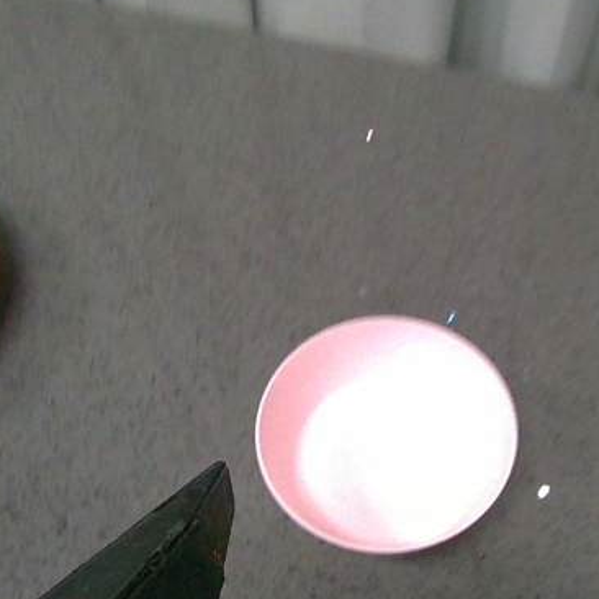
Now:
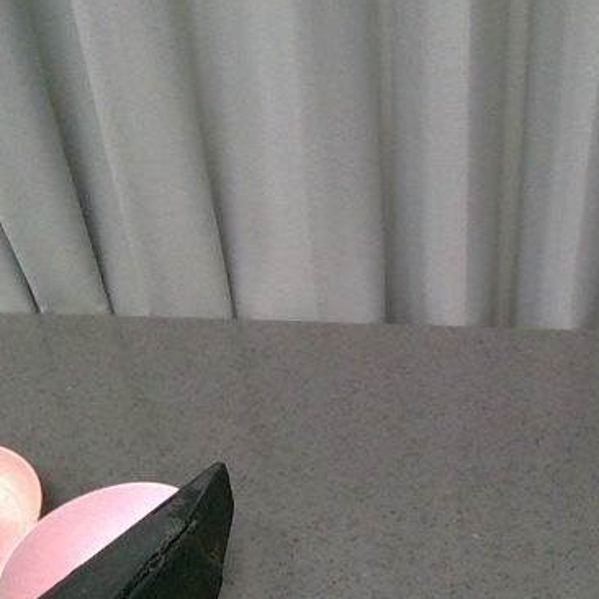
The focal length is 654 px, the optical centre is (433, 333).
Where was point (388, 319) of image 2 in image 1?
[451, 58]
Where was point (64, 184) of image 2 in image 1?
out of view
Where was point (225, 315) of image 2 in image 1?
[242, 20]
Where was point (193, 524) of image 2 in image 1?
on the gripper
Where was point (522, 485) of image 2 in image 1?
[594, 318]
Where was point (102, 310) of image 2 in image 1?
out of view
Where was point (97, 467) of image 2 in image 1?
[70, 211]
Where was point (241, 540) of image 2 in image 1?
[240, 338]
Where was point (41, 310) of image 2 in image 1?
out of view
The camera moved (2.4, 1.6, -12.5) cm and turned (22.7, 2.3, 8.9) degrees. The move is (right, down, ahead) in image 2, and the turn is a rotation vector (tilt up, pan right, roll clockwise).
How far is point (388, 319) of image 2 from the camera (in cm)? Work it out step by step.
Match in image 1: (451, 58)
Lens distortion: small
Corrected for the turn = (451, 58) rotated by (-22.7, -2.3, -8.9) degrees = (404, 333)
Disparity in x = 404 - 388 = 16 px
Pixels from centre = 404 - 433 = -29 px
Depth = (focal length * move right - pixels from centre * move ahead) / disparity = (654 * 2.4 - (-29) * (-12.5)) / 16 = (1569.6 - 362.5) / 16 = 1207.1 / 16 = 75.4 cm
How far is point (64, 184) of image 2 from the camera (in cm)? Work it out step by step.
Match in image 1: out of view, so can't triangulate
Depth by eye ~ 67.1 cm
